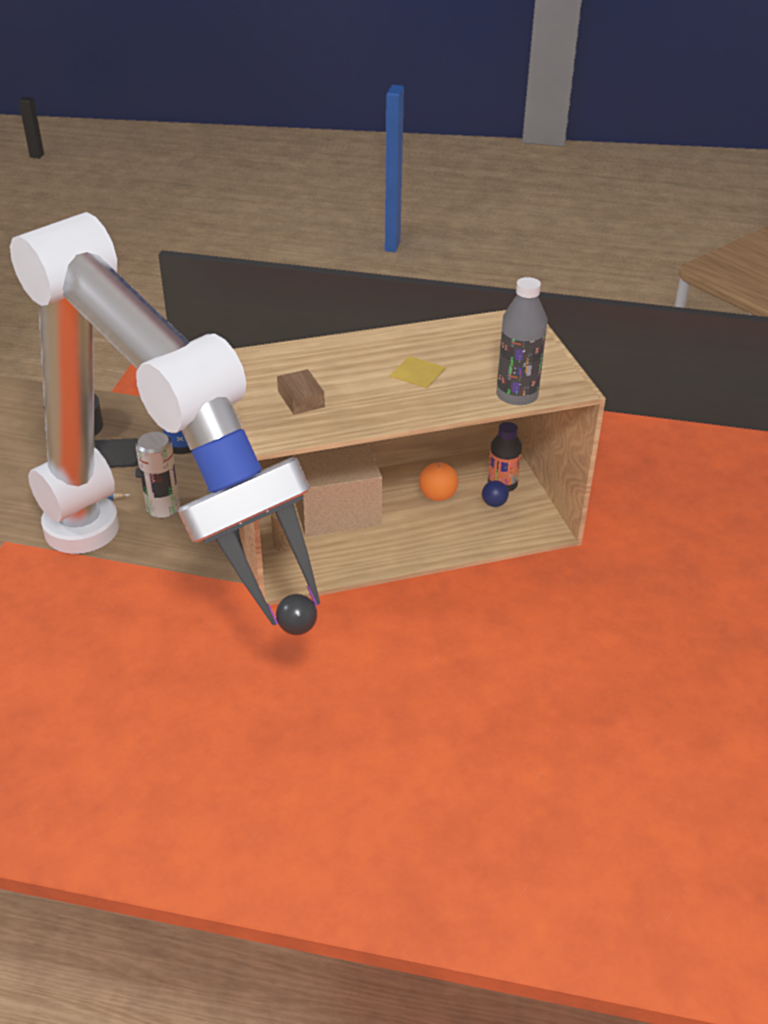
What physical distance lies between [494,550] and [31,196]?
3242mm

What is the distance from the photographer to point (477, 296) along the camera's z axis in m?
2.088

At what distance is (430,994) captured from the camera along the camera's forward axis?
6.190 ft

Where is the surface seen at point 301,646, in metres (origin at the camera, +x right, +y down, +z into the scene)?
(-0.114, 0.185, 1.544)

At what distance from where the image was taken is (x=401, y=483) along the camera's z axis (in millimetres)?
1811

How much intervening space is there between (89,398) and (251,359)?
238 mm

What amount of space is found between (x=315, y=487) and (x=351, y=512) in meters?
0.080

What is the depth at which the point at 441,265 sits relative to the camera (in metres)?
3.874

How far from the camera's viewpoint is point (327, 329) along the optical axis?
220.2 centimetres

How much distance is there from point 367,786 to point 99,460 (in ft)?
2.093

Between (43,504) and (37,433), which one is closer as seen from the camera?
(43,504)

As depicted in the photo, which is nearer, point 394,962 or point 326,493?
point 394,962

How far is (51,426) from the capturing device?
1.534 metres

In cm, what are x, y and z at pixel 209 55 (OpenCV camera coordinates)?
(-72.5, -189.6, 465.4)

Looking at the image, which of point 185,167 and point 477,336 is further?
point 185,167

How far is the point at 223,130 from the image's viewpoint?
4788mm

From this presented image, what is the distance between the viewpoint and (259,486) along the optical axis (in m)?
1.287
